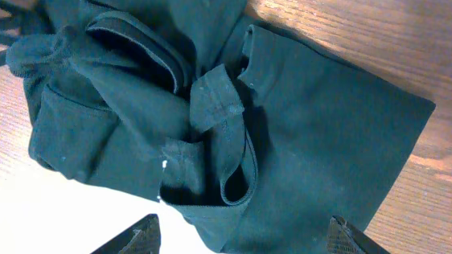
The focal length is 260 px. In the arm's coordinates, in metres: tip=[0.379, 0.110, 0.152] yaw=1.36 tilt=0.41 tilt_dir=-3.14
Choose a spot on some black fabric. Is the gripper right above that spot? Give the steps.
Black fabric: pixel (195, 109)
Where the gripper would land: (259, 174)
Gap right in the image ≈ -0.050 m
Gap up in the image ≈ 0.055 m
Image right, in the arm's axes = (cos(yaw), sin(yaw)) = (cos(1.36), sin(1.36)) = (0.209, 0.978)
Image up, in the arm's axes = (-sin(yaw), cos(yaw)) = (-0.978, 0.209)
Move = gap right * image right + gap up * image up = -0.050 * (0.209, 0.978) + 0.055 * (-0.978, 0.209) = (-0.064, -0.037) m
Target = tip + move = (0.379, 0.110) + (-0.064, -0.037) = (0.315, 0.073) m
Distance to move = sqrt((-0.064)^2 + (-0.037)^2) = 0.074 m
Lined up (within 0.02 m)? 0.074 >= 0.02, so no
